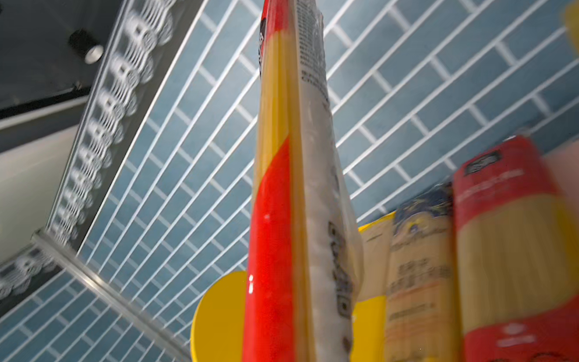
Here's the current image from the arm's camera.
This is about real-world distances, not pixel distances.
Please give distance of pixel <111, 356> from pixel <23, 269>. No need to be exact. 12 in
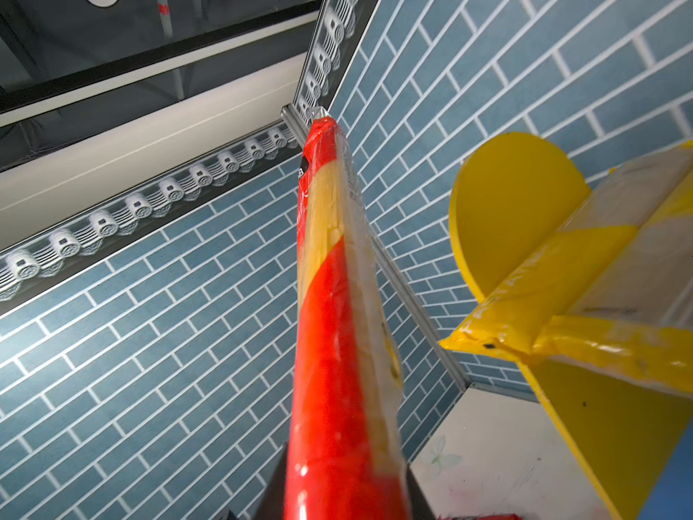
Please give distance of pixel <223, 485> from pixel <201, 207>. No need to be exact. 24 in
